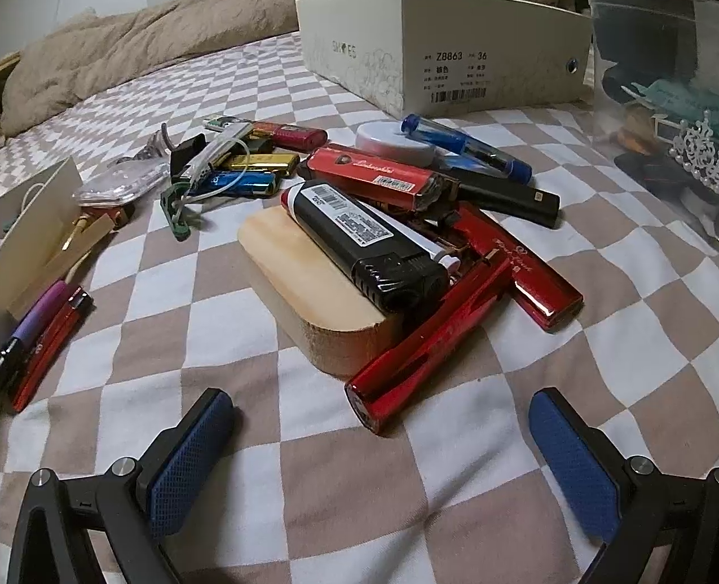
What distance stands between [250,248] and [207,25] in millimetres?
957

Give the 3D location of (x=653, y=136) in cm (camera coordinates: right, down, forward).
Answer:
(22.7, -12.4, 18.0)

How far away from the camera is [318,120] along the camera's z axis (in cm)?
27.9

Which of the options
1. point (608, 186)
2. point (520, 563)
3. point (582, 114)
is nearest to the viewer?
point (520, 563)

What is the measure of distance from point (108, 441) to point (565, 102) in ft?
1.563

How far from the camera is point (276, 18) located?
2.223 feet

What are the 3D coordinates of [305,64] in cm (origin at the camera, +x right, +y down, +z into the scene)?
(-8.7, -33.9, 43.8)

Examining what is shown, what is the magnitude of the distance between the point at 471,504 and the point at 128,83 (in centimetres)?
99.4

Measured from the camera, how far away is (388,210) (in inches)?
6.02

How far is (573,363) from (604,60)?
28.9 centimetres

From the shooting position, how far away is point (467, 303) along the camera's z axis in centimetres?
11.3

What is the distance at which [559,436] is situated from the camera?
0.076m

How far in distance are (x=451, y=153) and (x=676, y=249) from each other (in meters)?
0.150

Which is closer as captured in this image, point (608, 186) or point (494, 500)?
point (494, 500)

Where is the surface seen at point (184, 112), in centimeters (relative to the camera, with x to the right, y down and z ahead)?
(-23.1, -23.1, 36.8)

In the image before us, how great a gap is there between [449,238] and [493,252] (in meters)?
0.027

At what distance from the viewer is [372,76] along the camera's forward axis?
27.6 centimetres

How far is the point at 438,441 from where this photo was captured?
0.093 metres

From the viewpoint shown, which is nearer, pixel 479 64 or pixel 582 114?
pixel 479 64

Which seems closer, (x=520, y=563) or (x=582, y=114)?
(x=520, y=563)

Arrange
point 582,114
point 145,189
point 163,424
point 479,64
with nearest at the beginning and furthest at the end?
point 163,424
point 145,189
point 479,64
point 582,114

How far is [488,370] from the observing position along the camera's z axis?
0.107 metres

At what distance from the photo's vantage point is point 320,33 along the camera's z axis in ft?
1.104
